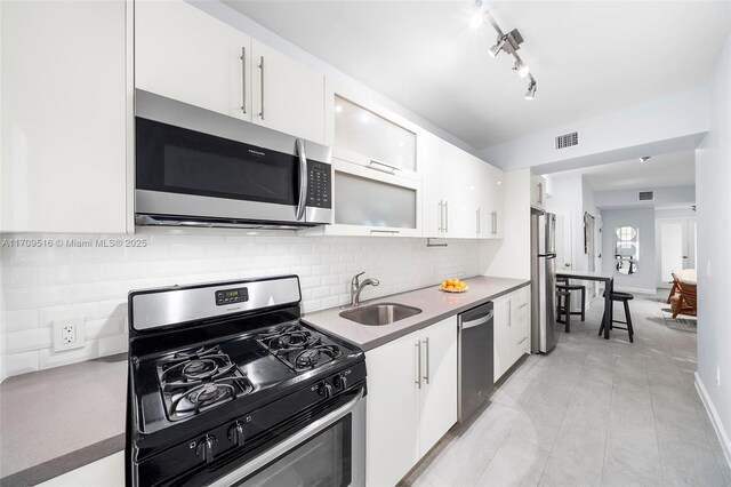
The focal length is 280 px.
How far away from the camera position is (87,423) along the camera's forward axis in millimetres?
749

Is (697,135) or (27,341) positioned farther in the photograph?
(697,135)

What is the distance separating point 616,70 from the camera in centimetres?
213

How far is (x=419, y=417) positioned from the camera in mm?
1611

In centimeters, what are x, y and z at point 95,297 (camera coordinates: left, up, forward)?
(110, -22, 113)

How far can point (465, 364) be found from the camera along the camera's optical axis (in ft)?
6.49

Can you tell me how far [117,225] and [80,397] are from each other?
55cm

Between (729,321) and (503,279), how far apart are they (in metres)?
1.74

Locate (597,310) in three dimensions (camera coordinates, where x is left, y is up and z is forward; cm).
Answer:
(-468, -134, 558)

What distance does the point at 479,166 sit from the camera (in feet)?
9.75

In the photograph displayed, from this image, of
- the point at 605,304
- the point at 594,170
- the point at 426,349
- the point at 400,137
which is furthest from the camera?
the point at 594,170

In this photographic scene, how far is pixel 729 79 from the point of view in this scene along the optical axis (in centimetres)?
175

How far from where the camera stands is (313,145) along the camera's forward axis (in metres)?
1.41

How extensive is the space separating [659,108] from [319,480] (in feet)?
12.6

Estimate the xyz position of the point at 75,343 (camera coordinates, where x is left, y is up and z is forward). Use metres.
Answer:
(1.13, -0.39, 1.09)

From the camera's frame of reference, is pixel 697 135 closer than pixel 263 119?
No

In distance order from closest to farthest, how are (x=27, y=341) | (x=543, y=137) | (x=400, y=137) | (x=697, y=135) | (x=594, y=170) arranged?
(x=27, y=341)
(x=400, y=137)
(x=697, y=135)
(x=543, y=137)
(x=594, y=170)

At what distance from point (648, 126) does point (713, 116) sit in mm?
455

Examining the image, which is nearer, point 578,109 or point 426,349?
point 426,349

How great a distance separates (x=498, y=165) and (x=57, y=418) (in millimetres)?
4172

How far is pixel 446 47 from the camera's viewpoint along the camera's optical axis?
1844mm

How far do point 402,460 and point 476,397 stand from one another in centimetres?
89

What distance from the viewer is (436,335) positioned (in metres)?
1.74
